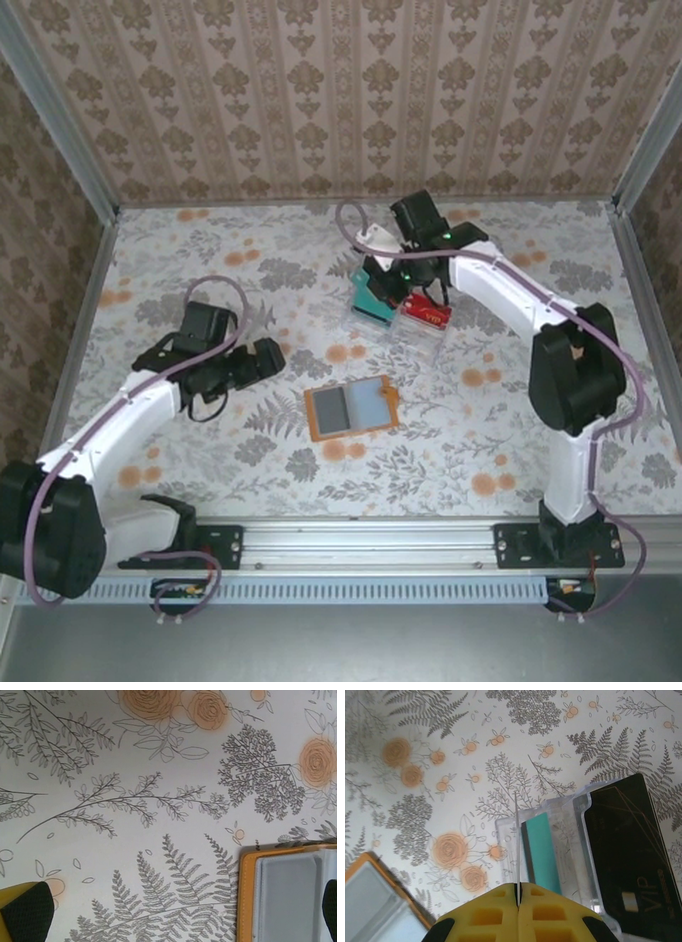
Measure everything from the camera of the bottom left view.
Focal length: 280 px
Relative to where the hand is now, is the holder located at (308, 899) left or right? right
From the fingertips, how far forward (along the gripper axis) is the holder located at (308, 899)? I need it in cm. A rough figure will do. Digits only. 9
